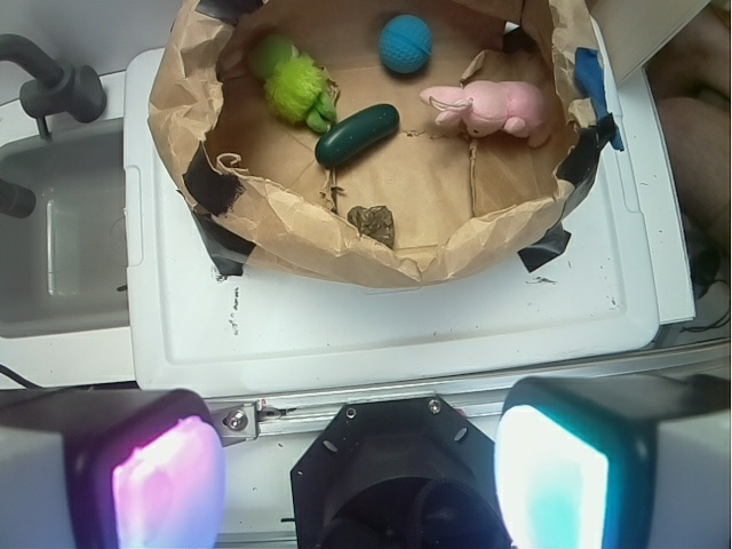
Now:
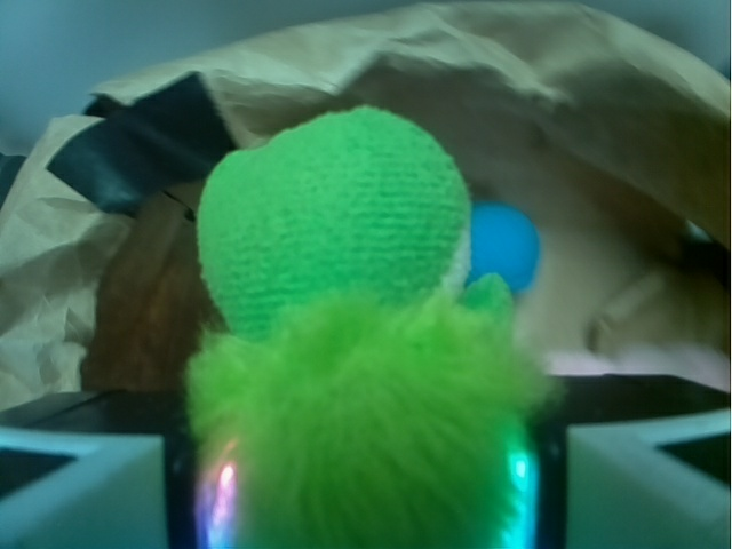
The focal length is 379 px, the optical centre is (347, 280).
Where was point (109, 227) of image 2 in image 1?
[225, 32]
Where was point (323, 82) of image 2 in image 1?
out of view
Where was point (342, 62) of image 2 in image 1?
out of view
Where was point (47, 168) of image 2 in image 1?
[196, 10]
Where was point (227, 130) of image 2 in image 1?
out of view
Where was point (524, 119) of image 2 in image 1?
out of view
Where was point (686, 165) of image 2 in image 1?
out of view
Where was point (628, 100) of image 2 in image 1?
out of view
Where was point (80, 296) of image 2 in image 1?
[211, 68]
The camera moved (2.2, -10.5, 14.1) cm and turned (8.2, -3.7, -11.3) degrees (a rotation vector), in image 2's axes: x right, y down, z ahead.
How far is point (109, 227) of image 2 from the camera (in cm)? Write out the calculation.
Same point in image 1: (225, 32)
Lens distortion: too large to triangulate
Depth by eye ≈ 7.9 cm
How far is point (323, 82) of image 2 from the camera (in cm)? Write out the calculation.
Same point in image 1: out of view, so can't triangulate
Depth by eye ≈ 8.7 cm
